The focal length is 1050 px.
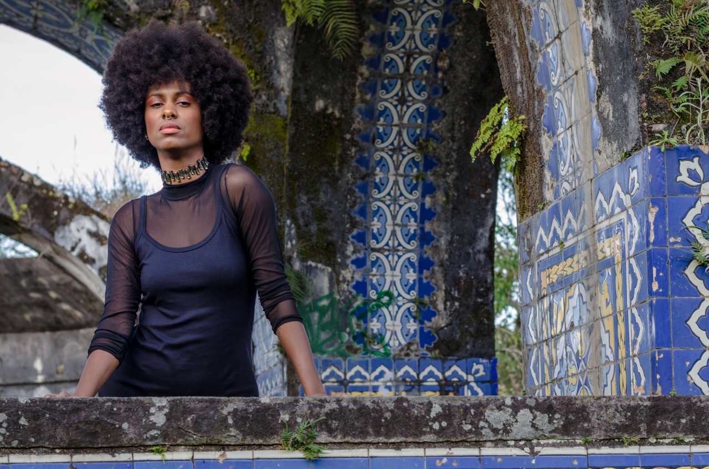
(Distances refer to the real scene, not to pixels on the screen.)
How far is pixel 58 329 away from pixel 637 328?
487 inches

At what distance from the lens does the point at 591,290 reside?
342 cm

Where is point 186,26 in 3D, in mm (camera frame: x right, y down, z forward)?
(-539, -667, 3363)

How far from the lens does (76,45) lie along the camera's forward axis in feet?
21.8

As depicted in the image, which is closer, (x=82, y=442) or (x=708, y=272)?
(x=82, y=442)

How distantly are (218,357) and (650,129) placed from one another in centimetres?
145

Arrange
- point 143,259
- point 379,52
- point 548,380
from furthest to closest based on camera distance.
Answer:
point 379,52, point 548,380, point 143,259

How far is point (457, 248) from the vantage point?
21.3 ft

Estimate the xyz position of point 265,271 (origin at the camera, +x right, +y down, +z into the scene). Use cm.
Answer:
(-25, 10, 289)

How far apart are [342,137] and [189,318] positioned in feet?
11.5

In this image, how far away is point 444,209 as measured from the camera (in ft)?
21.2

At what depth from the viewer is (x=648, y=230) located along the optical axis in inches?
120

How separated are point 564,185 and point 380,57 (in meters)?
2.63

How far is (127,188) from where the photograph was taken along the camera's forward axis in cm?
1321

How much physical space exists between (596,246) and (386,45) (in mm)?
2979

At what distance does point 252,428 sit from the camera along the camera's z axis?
2303mm

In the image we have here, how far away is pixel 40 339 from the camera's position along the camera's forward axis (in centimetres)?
1451

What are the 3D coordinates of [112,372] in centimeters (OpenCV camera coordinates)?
(-65, 37, 284)

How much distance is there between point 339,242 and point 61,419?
406 centimetres

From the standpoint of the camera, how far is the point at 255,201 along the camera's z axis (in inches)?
115

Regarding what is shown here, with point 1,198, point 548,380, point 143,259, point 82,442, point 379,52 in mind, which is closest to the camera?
point 82,442

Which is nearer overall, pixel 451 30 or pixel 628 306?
pixel 628 306

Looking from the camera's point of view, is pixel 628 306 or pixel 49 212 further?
pixel 49 212
